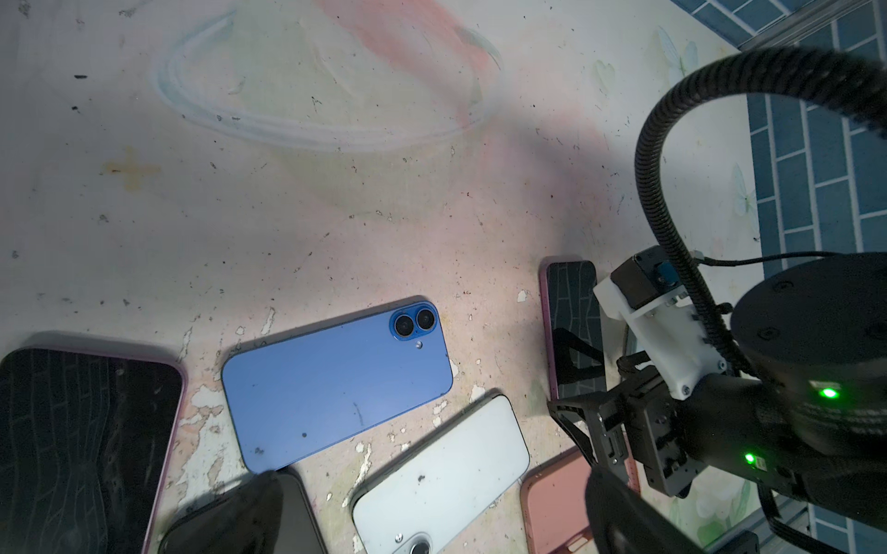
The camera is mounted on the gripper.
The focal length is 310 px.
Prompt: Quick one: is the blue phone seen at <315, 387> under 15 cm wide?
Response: yep

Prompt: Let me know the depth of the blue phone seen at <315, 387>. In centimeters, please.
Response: 20.3 cm

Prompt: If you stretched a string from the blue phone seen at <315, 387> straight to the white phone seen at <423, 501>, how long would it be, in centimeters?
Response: 11.4 cm

